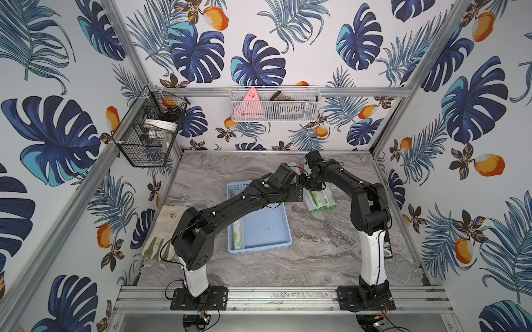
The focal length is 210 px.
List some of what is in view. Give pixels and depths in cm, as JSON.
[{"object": "white bowl in basket", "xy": [160, 126], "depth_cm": 79.6}, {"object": "aluminium front rail", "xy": [243, 299], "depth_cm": 77.1}, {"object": "brown item in basket", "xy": [278, 96], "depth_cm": 92.3}, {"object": "pink triangular item", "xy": [249, 109], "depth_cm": 88.7}]
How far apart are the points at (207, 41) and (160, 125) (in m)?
0.38
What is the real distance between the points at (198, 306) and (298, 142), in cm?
94.1
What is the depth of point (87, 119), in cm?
63.8
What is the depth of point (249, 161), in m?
1.20
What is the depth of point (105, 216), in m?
0.70
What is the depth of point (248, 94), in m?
0.90
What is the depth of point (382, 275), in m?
0.65
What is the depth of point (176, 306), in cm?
74.4
